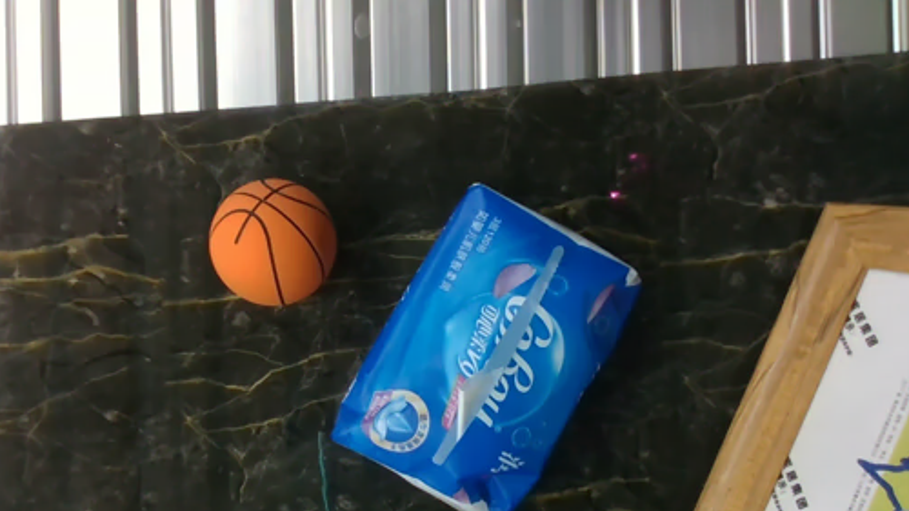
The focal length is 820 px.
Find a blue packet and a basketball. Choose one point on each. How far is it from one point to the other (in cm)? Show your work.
Blue packet: pixel (500, 333), depth ~ 37.1 cm
Basketball: pixel (269, 235), depth ~ 36.5 cm
Gap in the image plane ~ 11.3 cm
Depth gap = 37.1 - 36.5 = 0.6 cm
Distance = sqrt(gap in the image plane**2 + depth gap**2) = sqrt(11.3**2 + 0.6**2) = 11.3 cm
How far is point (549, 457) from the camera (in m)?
0.389
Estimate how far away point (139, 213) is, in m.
0.421
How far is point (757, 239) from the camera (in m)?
0.426
